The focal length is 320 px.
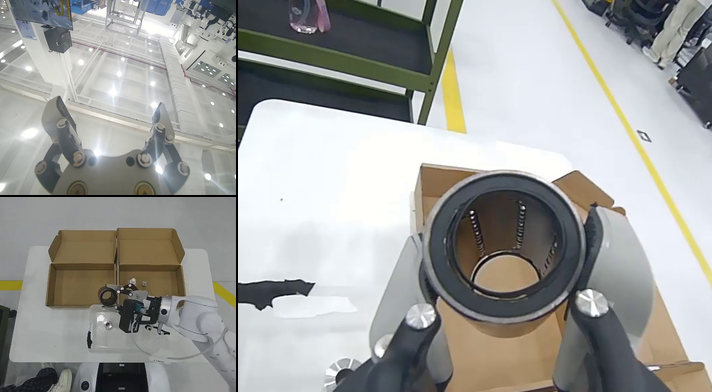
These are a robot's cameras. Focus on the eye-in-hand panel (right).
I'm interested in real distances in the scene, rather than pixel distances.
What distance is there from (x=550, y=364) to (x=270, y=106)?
23.13 inches

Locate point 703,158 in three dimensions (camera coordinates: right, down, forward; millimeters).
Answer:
(1807, -317, 2357)

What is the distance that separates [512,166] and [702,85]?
318.8cm

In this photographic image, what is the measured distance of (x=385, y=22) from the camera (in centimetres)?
116.2

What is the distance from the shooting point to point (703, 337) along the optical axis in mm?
1245

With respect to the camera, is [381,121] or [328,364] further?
[381,121]

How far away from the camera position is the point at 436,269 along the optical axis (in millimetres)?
104

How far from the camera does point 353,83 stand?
1.258 m

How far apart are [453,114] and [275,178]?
124.8cm

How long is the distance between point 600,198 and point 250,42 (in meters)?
0.907

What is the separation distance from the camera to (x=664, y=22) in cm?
342.1

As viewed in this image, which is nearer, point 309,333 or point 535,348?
point 309,333

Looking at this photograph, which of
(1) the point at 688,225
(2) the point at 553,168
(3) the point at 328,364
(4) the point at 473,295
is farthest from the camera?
(1) the point at 688,225

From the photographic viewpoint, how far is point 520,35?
250.7 centimetres

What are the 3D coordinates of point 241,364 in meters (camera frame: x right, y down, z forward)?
(-0.242, 0.172, 0.336)

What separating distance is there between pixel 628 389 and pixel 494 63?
2.227 meters

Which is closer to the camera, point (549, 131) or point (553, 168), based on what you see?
point (553, 168)

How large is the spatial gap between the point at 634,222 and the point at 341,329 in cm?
155.8

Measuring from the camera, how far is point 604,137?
202.1 cm

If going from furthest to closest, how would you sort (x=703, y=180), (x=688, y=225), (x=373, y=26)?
(x=703, y=180) → (x=688, y=225) → (x=373, y=26)

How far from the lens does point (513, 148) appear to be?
26.92 inches

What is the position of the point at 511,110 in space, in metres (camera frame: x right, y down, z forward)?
(0.201, -0.477, 1.850)

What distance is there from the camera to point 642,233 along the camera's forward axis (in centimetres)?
155.3
